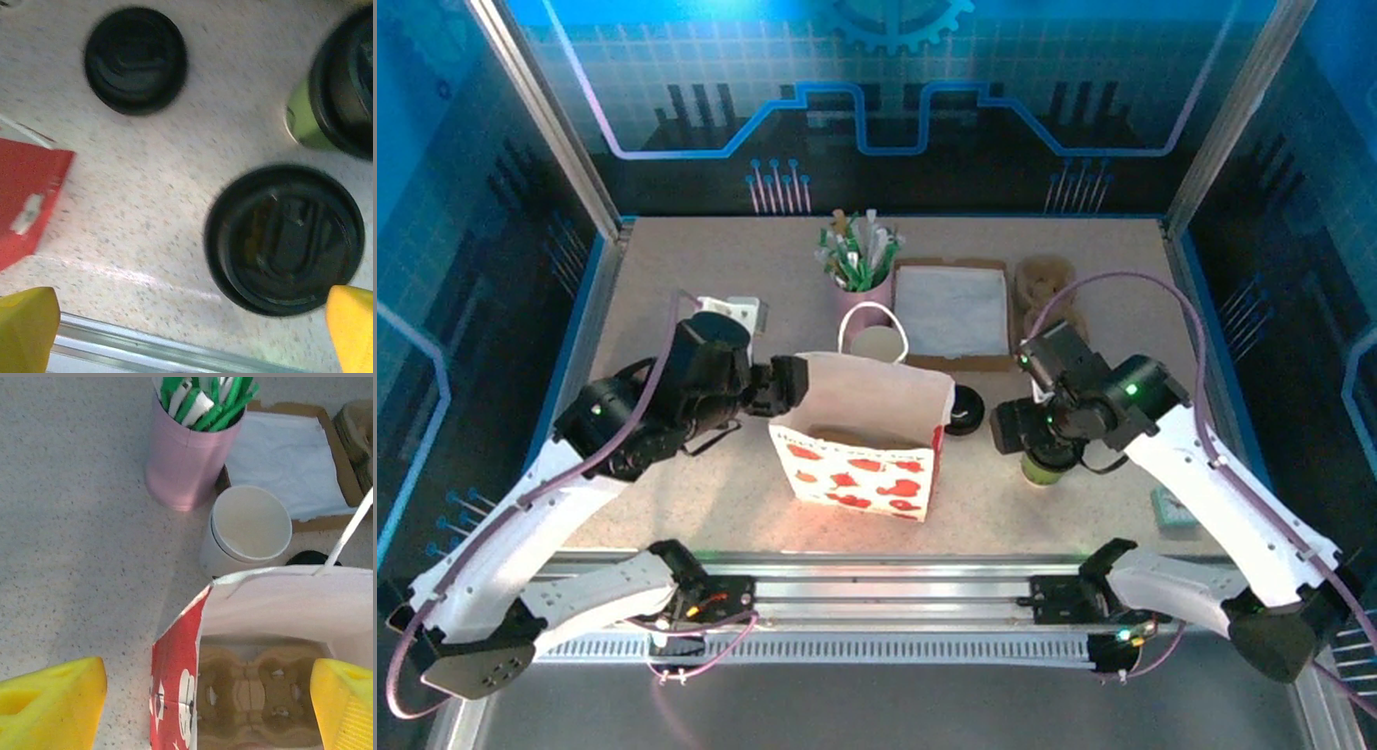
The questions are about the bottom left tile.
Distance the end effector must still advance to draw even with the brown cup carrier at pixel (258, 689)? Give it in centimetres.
Roughly 17.6 cm.
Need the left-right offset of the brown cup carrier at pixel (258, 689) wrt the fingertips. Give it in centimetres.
5.8 cm to the right, approximately.
